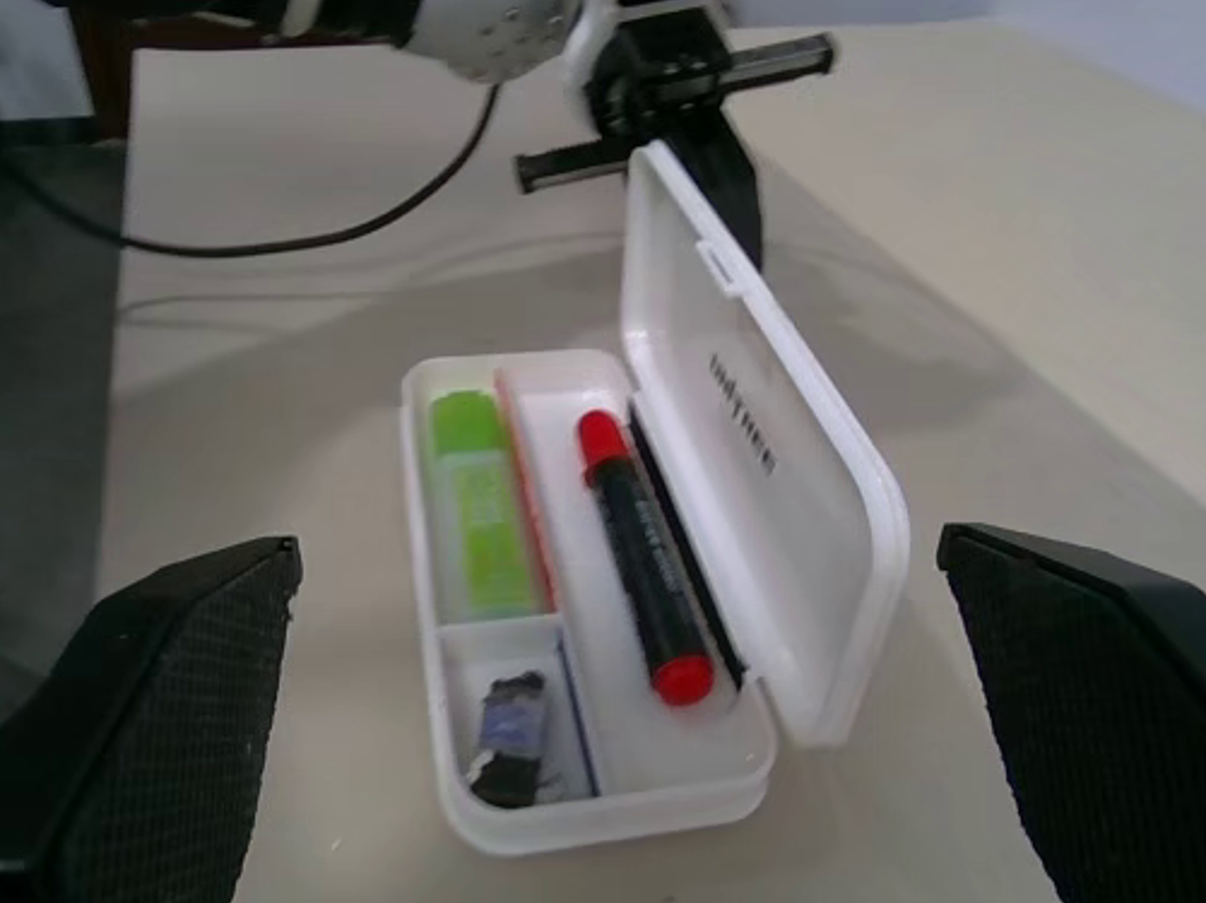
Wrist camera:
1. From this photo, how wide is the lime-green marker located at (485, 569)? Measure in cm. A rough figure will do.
3cm or so.
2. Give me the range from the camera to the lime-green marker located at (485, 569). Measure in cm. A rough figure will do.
Roughly 29cm.
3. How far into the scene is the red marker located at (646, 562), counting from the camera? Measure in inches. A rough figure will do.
I'd estimate 11in.
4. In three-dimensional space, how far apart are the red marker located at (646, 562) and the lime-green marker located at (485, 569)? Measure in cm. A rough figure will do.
It comes to 5cm.
